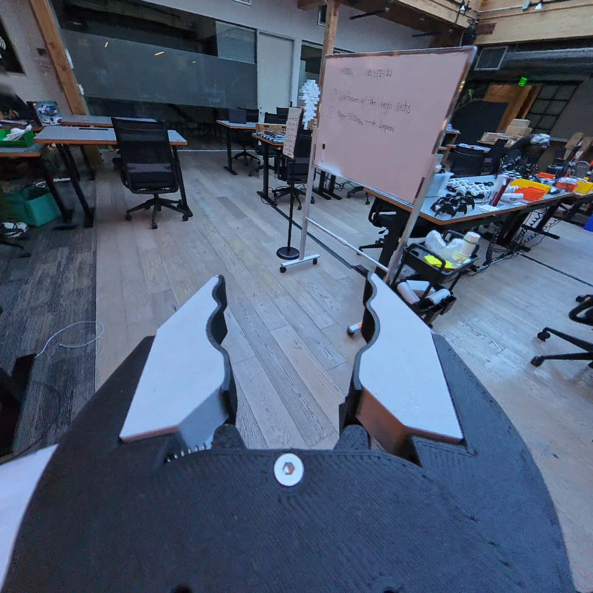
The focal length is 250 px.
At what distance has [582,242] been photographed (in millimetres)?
3649

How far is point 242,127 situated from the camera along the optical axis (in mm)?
4285

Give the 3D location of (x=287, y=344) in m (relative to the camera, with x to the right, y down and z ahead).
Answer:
(-0.062, 0.316, 1.639)

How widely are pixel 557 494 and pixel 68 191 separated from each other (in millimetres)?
5355

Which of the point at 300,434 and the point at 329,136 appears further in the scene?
the point at 329,136

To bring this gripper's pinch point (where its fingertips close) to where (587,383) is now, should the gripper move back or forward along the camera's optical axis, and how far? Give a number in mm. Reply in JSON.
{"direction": "forward", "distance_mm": 1459}

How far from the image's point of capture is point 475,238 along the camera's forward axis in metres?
1.32

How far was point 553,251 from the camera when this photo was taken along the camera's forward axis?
3.30 m

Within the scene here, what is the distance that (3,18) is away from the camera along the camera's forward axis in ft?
13.28

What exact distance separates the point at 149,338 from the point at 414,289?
1673 millimetres

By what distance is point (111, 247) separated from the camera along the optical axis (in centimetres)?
236.5

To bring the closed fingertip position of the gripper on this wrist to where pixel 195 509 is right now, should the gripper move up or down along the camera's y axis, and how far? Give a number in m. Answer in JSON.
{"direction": "down", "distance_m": 0.053}

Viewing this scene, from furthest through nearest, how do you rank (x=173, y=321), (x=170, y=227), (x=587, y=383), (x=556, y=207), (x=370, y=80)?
(x=556, y=207) > (x=170, y=227) > (x=587, y=383) > (x=370, y=80) > (x=173, y=321)

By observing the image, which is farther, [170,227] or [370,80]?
[170,227]

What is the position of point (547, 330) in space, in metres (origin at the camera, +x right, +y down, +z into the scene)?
(1.882, 0.251, 1.866)

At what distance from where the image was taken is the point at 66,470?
54 mm

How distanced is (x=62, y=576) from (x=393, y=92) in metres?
1.67

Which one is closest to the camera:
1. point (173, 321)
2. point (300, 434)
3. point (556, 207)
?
point (173, 321)

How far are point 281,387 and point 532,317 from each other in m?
2.25

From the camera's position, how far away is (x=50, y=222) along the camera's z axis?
2639mm

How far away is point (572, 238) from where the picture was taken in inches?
147.83

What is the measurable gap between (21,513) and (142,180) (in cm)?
277.6

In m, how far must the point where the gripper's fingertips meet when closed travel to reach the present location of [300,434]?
1.25

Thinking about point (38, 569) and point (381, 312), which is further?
point (381, 312)

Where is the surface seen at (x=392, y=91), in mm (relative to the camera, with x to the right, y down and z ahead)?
(475, -1013, 1229)

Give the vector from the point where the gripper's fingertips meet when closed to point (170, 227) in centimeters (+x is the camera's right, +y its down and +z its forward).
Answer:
(-142.7, -77.1, 267.6)

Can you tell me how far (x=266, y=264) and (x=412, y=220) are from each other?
141.0cm
